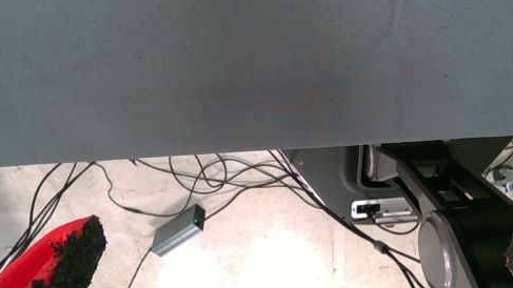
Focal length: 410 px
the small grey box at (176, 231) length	9.5 inches
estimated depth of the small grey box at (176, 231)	55.3 inches
